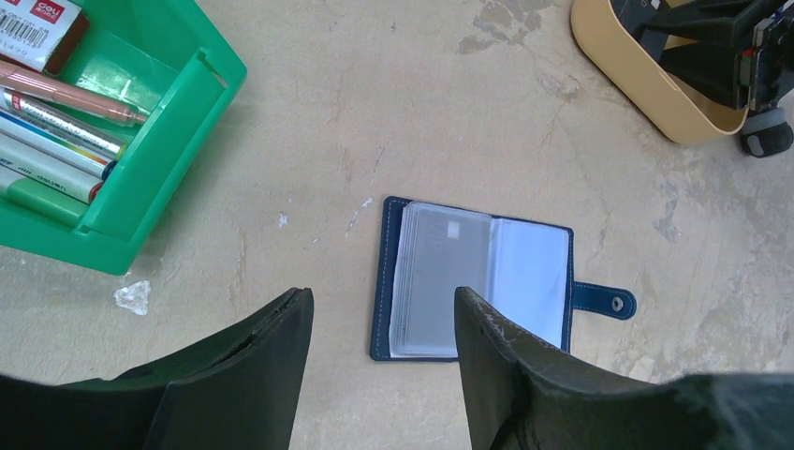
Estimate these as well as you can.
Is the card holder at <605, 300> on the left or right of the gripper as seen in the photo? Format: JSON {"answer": "right"}
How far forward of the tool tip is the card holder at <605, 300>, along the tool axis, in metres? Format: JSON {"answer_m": 0.077}
